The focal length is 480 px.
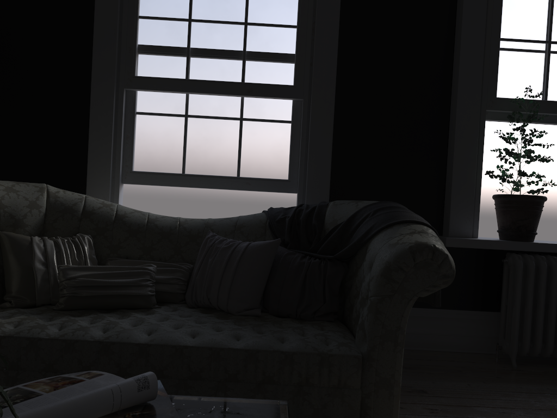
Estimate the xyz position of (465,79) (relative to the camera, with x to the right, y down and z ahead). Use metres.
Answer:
(1.42, -1.06, 3.67)

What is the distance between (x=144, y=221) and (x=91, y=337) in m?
1.12

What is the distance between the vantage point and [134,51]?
366 centimetres

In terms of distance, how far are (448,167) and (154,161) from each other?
2.30m

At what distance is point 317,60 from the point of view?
12.0 ft

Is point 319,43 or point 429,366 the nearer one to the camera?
point 429,366

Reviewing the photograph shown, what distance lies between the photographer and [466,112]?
367 cm

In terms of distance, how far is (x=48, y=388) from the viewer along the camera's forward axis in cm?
99

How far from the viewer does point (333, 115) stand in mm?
3661

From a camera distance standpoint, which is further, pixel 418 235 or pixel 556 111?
pixel 556 111

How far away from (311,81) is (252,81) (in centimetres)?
46

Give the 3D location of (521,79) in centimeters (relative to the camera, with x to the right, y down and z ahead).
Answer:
(188, -108, 373)

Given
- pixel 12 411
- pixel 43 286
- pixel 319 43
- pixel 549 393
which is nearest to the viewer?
pixel 12 411

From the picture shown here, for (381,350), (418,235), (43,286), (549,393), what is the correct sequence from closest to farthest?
(381,350), (418,235), (43,286), (549,393)

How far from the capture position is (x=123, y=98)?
3.66m

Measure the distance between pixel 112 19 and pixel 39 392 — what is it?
3.32 meters

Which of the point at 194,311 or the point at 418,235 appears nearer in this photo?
the point at 418,235

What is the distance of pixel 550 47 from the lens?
3719 mm

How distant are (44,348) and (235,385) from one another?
2.86 feet

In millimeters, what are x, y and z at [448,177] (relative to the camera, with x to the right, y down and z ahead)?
(1328, -320, 3768)

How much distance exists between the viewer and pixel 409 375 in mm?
3202

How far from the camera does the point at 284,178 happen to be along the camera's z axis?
3775mm

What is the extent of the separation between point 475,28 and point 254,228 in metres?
2.29
